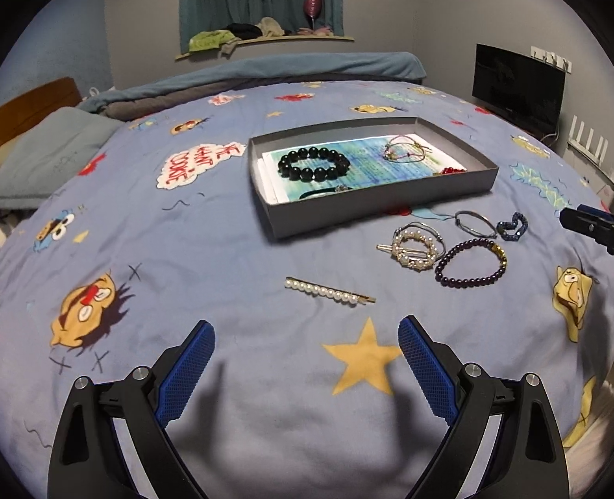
The camera depth at the spot at column 458, row 367 is 67 millimetres.
Comparing the spot at column 257, row 140 and the spot at column 154, row 117, the smaller distance from the camera belongs to the spot at column 257, row 140.
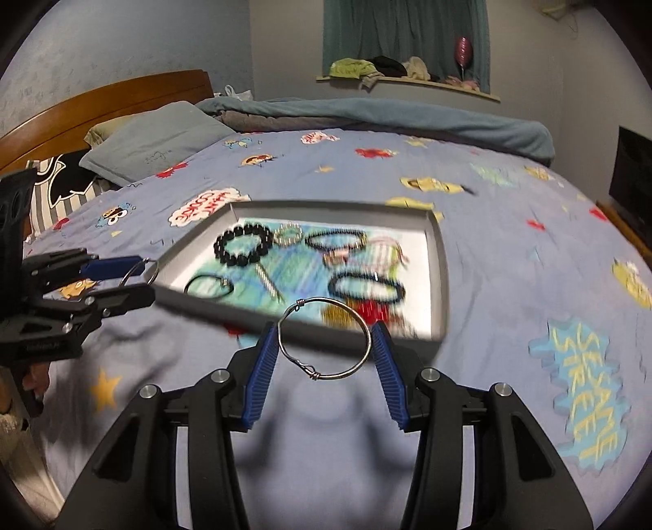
The camera depth at the spot at column 421, row 386 is 71 millimetres.
Comparing the spot at column 413, row 160 and the spot at column 499, row 183, the smaller distance from the camera belongs to the spot at column 499, row 183.
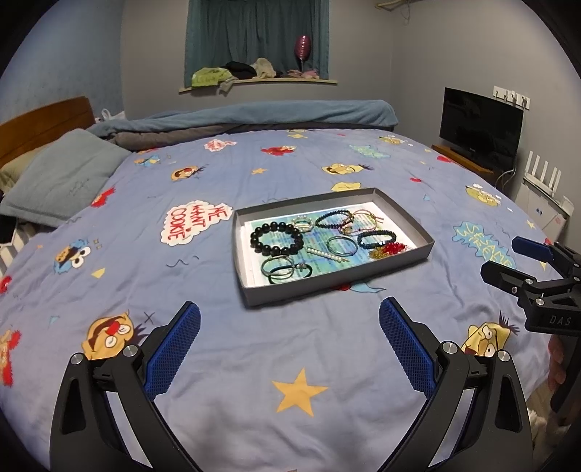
The camera depth at the spot at column 334, row 132 is 1031 millimetres.
Comparing the spot at column 297, row 211 and the spot at column 447, row 272, the smaller distance from the camera belongs to the spot at column 447, row 272.
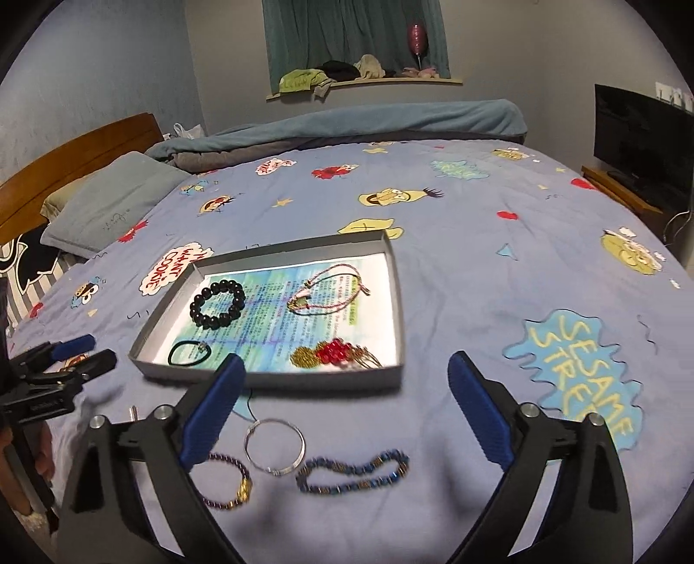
The camera depth at the spot at column 287, row 502 is 131 millimetres.
Comparing the spot at column 453, row 157 and the spot at column 499, row 283, the smaller distance from the camera belongs to the spot at column 499, row 283.
